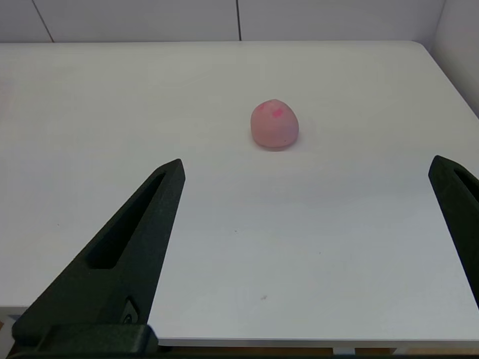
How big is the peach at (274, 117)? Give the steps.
Real span ~ 6.3 cm
Edges: (274, 99), (274, 150)
Span in pixels = 150 - 99 = 51 px
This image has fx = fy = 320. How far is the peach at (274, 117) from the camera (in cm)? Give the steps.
Depth = focal length * real span / span in pixels = 320 * 6.3 / 51 = 39.5 cm
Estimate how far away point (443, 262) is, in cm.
28.8
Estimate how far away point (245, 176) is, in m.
0.369
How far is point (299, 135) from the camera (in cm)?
42.2
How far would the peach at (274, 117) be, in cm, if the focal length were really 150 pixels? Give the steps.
Depth = focal length * real span / span in pixels = 150 * 6.3 / 51 = 18.5 cm
